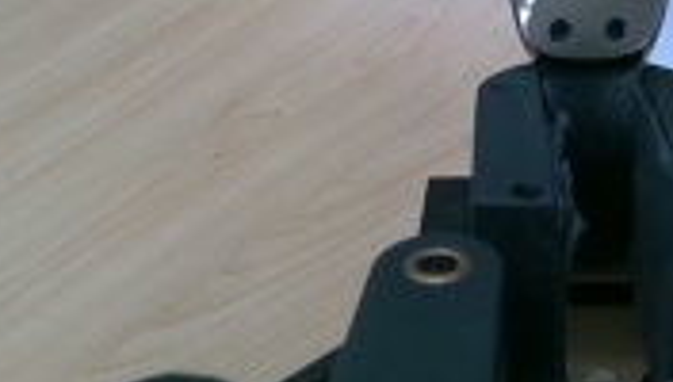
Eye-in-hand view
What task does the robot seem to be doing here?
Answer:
No clear task is visible
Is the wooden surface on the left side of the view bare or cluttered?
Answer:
Mostly bare
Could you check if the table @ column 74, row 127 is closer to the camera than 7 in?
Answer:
No.
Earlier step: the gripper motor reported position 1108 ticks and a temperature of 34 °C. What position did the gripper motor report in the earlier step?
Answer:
The gripper motor reported a position of 1108 ticks.
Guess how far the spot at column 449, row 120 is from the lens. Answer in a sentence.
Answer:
The spot at column 449, row 120 sits 13.2 in from the camera.
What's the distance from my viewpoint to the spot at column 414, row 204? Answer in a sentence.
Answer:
From the look of it, the spot at column 414, row 204 is 12.4 in from the camera.
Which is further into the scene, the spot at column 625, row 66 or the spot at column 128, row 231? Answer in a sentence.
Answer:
Seen from the camera, of the spot at column 625, row 66 and the spot at column 128, row 231 the further one is the spot at column 128, row 231.
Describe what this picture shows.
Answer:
Dark gripper parts, one with a brass-coloured ring around a hole, are seen close up over a pale wood-grain surface, with a rounded metallic piece at the top right.
